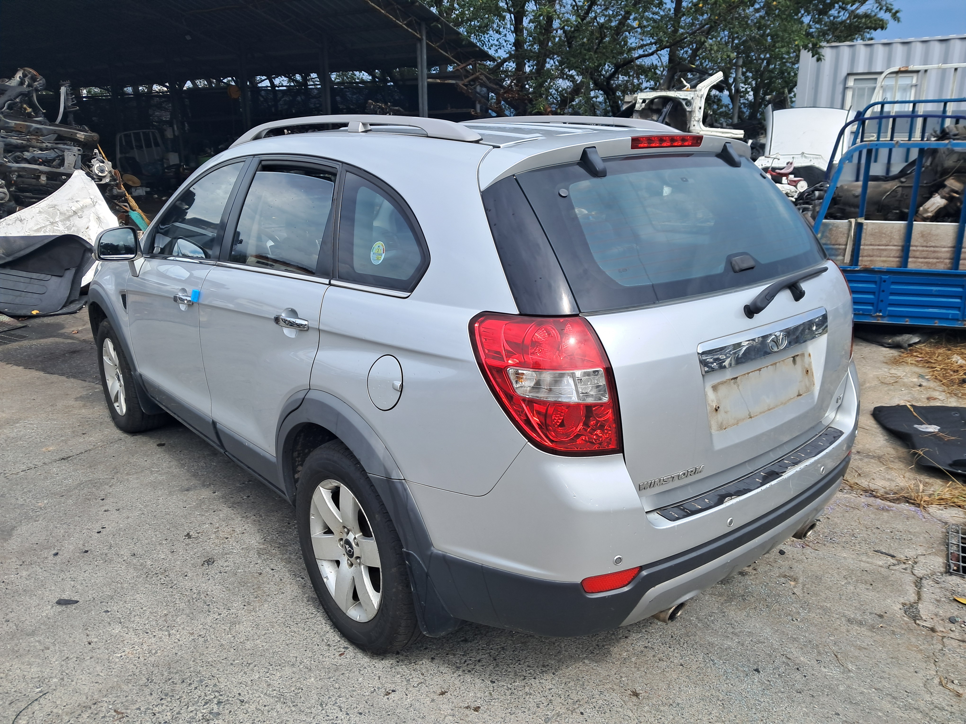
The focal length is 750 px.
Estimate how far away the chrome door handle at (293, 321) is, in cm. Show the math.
Opposite edges: (273, 319), (309, 326)
Physical size ≈ 11.1 cm
Size in the image = √((309 - 273)² + (326 - 319)²) = 37 px
Distance = focal length · physical size / size in the image = 750 · 11.1 / 37 = 225.0 cm
